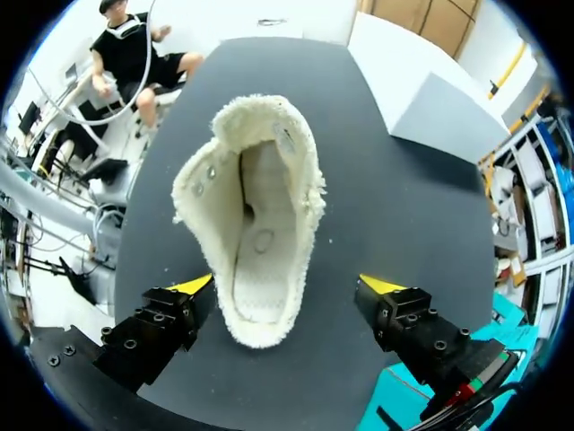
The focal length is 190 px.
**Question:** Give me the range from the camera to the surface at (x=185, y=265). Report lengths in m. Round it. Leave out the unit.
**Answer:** 0.18

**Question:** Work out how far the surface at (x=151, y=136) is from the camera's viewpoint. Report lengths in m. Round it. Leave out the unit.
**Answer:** 1.12

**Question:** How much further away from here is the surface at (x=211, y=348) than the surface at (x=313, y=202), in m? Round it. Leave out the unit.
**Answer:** 0.05

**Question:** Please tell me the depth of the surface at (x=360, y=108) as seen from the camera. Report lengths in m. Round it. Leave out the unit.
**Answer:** 0.28

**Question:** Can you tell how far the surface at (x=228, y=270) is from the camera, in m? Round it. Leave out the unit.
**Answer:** 0.16

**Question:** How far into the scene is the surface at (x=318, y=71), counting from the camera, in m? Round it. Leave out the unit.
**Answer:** 0.32

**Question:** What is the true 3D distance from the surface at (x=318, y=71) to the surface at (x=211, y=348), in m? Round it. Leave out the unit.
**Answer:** 0.50

